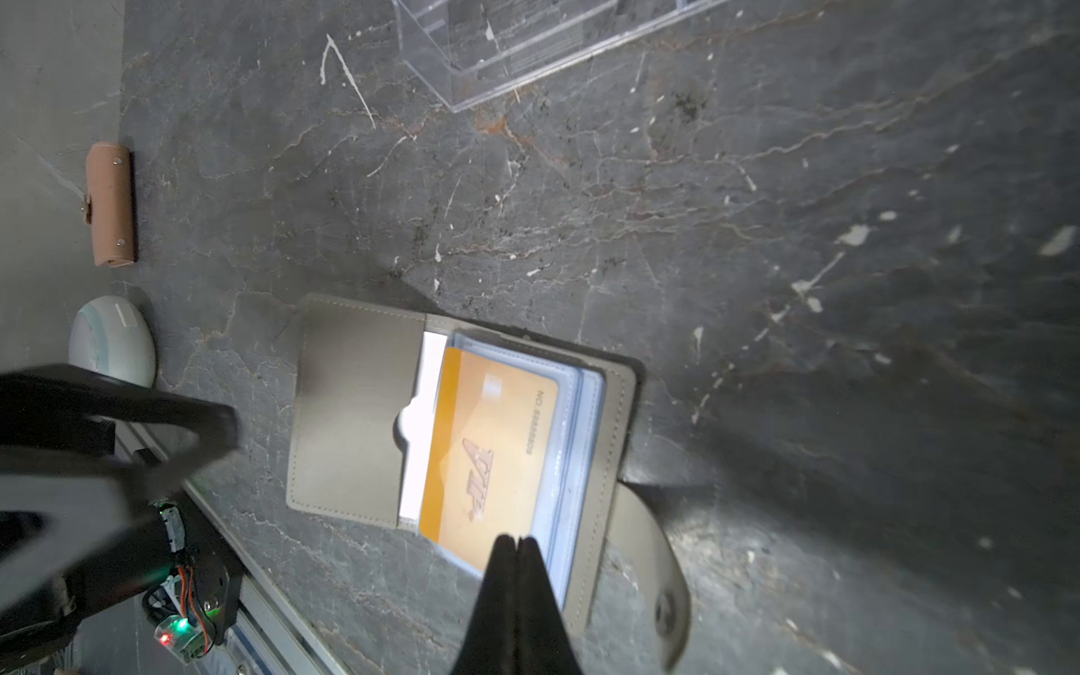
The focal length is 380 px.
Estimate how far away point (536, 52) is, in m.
0.154
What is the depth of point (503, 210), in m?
0.164
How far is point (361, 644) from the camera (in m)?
0.222
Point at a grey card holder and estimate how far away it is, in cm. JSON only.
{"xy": [361, 338], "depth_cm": 18.5}
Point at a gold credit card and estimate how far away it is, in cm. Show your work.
Location: (496, 401)
Opposite edges: (467, 563), (502, 364)
Size in pixels = √((502 - 467)² + (563 - 364)²) = 202 px
True size ≈ 8.5 cm
Depth = focal length · true size / size in pixels = 380 · 8.5 / 202 = 16.0 cm
